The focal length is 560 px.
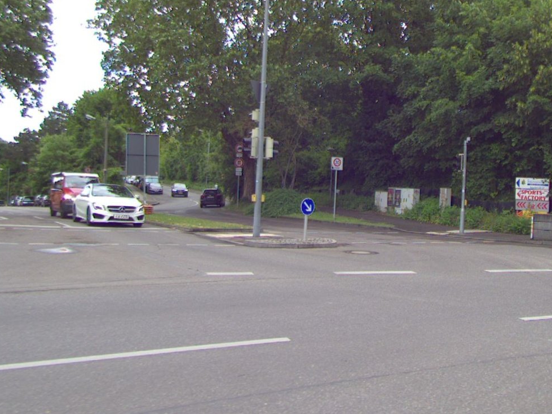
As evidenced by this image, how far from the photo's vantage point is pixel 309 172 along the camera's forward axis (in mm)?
47561

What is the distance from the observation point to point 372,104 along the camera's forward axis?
32.1 meters

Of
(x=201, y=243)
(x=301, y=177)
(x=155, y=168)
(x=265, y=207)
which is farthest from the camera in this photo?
(x=301, y=177)

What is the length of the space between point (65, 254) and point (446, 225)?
1564 centimetres

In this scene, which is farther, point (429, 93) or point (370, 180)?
point (370, 180)

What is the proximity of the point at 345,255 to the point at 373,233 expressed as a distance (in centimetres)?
720

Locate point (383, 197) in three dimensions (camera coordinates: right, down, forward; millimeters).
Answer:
(6075, -527, 30827)

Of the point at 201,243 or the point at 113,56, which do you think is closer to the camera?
the point at 201,243

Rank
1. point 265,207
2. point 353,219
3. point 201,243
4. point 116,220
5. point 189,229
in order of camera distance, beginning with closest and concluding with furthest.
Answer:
point 201,243 → point 189,229 → point 116,220 → point 353,219 → point 265,207

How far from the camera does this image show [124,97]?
34.4m

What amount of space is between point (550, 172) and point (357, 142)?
15.8 meters

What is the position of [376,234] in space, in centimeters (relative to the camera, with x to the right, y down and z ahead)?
(325, 85, 1760)

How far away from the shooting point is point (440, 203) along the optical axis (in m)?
25.2

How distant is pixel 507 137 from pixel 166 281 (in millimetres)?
17958

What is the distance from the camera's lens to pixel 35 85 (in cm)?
3239

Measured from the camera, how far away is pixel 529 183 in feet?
68.2

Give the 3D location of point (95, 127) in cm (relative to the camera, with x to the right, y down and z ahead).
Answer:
(-2244, -954, 7048)

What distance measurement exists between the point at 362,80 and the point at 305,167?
15.2 m

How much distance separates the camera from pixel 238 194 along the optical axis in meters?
38.6

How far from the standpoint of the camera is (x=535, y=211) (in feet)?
57.2

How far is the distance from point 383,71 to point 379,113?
360 centimetres

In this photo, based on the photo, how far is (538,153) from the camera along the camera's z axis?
69.0 feet

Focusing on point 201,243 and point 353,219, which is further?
point 353,219
